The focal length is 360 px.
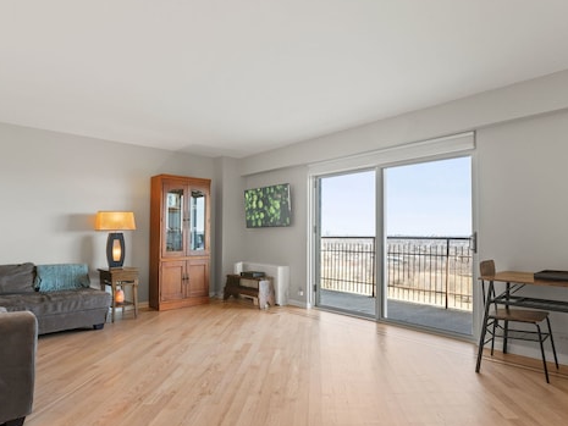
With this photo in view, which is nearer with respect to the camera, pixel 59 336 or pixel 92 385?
pixel 92 385

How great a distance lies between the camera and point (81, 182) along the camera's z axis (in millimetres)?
5203

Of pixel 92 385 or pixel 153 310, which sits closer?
pixel 92 385

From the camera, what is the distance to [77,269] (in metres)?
4.80

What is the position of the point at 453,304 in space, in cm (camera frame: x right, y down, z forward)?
(234, 126, 472)

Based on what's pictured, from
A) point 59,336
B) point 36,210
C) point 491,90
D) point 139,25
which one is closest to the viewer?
point 139,25

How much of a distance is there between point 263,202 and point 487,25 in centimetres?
421

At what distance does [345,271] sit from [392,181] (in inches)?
89.3

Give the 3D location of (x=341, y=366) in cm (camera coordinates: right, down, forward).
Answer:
(48, 127, 291)

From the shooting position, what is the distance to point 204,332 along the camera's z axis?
13.3ft

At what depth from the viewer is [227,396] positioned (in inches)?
96.3

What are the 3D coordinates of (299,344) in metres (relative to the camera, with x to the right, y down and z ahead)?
(0.17, 1.30, 3.53)

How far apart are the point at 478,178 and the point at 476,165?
0.14m

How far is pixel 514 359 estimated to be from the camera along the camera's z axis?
9.61ft

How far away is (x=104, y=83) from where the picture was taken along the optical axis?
11.1 ft

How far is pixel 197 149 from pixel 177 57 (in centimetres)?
310

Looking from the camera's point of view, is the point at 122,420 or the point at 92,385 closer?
the point at 122,420

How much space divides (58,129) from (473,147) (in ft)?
16.5

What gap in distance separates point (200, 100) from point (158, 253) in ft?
8.39

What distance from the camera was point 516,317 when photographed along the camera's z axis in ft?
8.69

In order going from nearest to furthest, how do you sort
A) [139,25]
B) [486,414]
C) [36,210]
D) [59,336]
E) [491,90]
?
1. [486,414]
2. [139,25]
3. [491,90]
4. [59,336]
5. [36,210]

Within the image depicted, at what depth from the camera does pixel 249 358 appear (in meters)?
3.18

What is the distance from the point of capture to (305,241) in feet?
17.3
